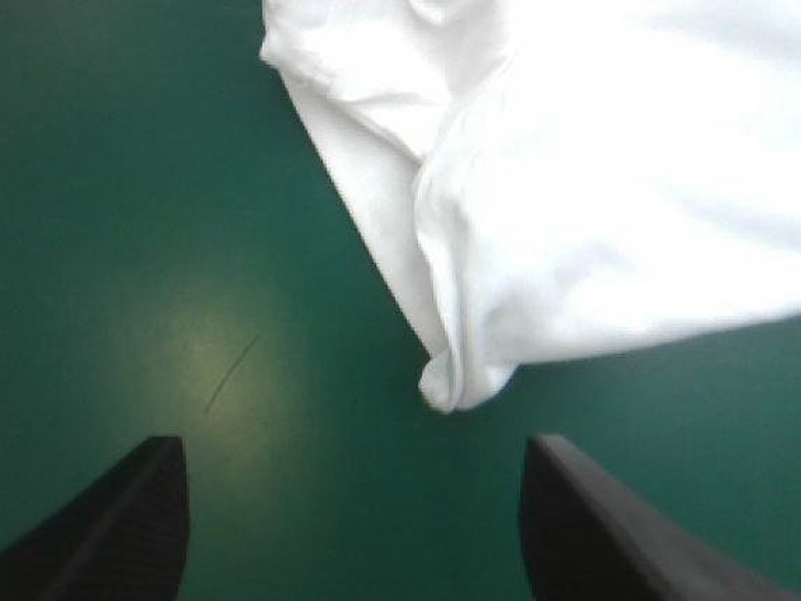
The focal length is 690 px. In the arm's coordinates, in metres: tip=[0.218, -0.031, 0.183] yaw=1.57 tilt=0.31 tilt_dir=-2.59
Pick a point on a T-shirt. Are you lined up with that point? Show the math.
T-shirt: pixel (581, 184)
Spot straight below the gripper: (408, 368)
Gap right in the picture ~ 0.050 m
Gap up in the picture ~ 0.054 m
Picture right, in the arm's axes = (cos(yaw), sin(yaw)) = (cos(1.57), sin(1.57)) = (0.001, 1.000)
Picture up, in the arm's axes = (-sin(yaw), cos(yaw)) = (-1.000, 0.001)
Move = gap right * picture right + gap up * picture up = 0.050 * (0.001, 1.000) + 0.054 * (-1.000, 0.001) = (-0.054, 0.050) m
New position = tip + move = (0.218, -0.031) + (-0.054, 0.050) = (0.164, 0.019) m
Length of the move = sqrt((-0.054)**2 + 0.050**2) = 0.074 m
Lined up (within 0.02 m)? 0.074 >= 0.02, so no
